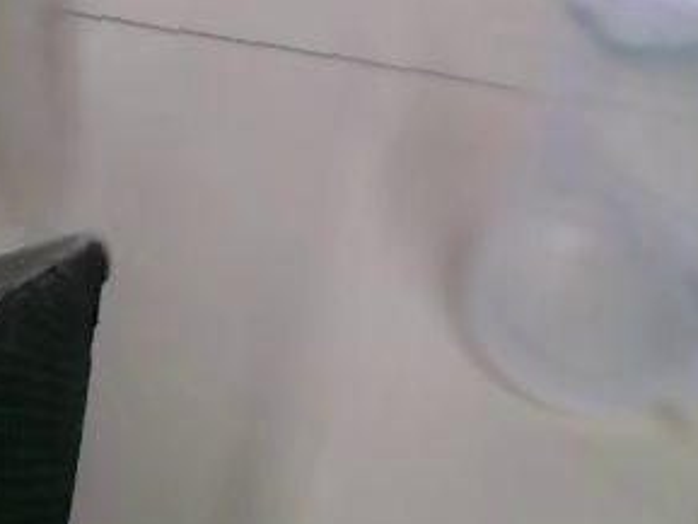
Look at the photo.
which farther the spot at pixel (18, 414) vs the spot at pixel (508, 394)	spot at pixel (508, 394)
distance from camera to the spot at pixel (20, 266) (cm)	8.5
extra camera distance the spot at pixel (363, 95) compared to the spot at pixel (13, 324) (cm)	34.8
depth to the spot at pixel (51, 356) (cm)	8.4
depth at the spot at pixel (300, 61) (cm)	43.2
